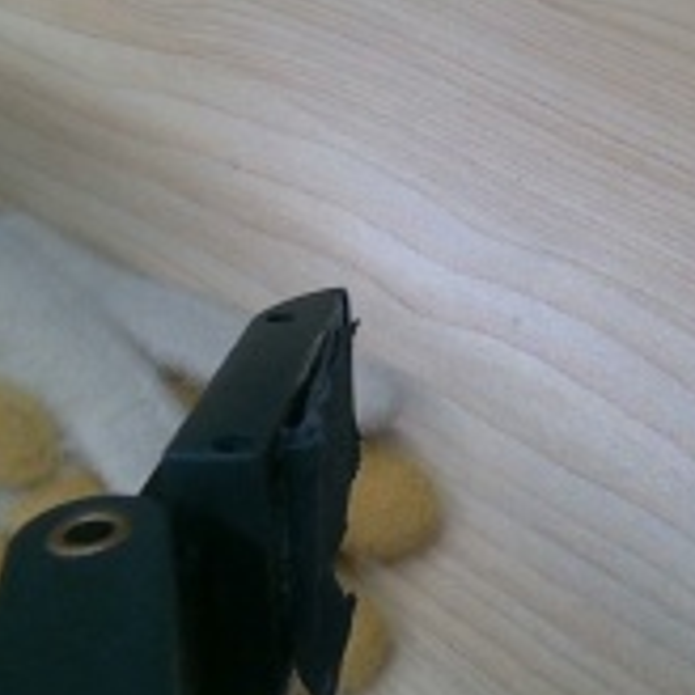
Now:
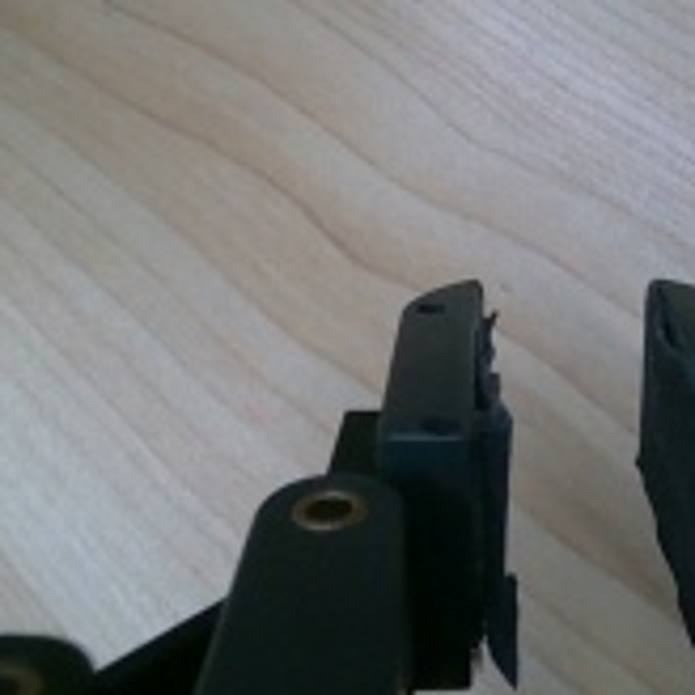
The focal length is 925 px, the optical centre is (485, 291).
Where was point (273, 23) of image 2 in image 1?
[345, 171]
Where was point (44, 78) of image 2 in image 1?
[187, 213]
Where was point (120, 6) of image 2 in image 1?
[238, 166]
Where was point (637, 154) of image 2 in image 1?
[594, 235]
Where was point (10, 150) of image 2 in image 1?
[166, 259]
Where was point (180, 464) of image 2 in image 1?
hidden
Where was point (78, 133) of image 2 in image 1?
[214, 246]
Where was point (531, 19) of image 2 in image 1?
[517, 160]
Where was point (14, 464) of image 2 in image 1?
hidden
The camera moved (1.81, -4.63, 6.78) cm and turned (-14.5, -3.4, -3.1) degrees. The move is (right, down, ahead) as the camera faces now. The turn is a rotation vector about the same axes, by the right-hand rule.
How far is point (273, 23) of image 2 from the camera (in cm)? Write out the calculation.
Match in image 1: (345, 171)
Lens distortion: small
Corrected for the turn = (345, 171) rotated by (14.5, 3.4, 3.1) degrees = (407, -85)
Parallax in x = 407 − 273 = 134 px
Pixels from centre = 407 − 485 = -78 px
Depth = (focal length × move right − pixels from centre × move ahead) / parallax = (925 × 1.81 − (-78) × 6.78) / 134 = (1674.25 − (-528.84)) / 134 = 2203.09 / 134 = 16.4 cm
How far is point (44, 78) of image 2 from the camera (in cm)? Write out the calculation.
Match in image 1: (187, 213)
Lens distortion: small
Corrected for the turn = (187, 213) rotated by (14.5, 3.4, 3.1) degrees = (243, -45)
Parallax in x = 243 − 44 = 199 px
Pixels from centre = 243 − 485 = -242 px
Depth = (focal length × move right − pixels from centre × move ahead) / parallax = (925 × 1.81 − (-242) × 6.78) / 199 = (1674.25 − (-1640.76)) / 199 = 3315.01 / 199 = 16.7 cm
